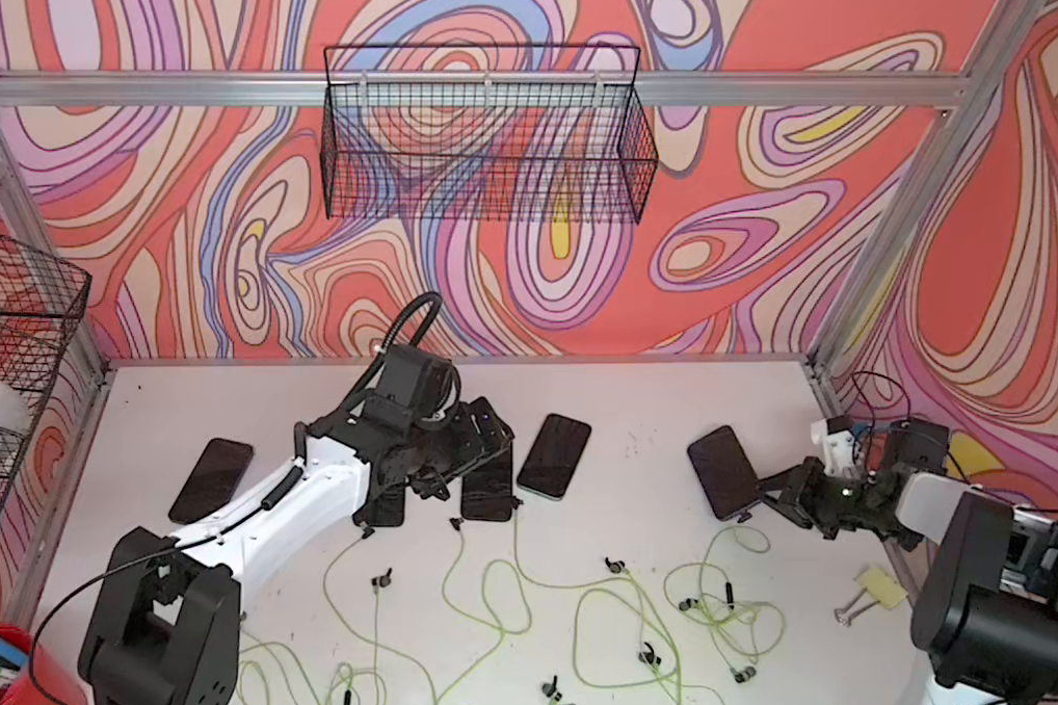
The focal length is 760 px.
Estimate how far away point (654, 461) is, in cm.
111.2
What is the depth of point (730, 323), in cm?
122.9
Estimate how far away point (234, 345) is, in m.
1.245
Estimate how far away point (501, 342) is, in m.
1.246
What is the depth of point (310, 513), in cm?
58.7
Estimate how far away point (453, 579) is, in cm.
98.4
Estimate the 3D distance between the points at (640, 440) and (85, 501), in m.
0.804
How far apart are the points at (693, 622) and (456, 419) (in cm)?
41.1
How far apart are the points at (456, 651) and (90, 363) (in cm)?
75.4
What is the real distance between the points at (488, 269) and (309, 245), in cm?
26.8
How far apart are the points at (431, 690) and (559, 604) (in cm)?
19.5
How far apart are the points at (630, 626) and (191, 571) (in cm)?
60.3
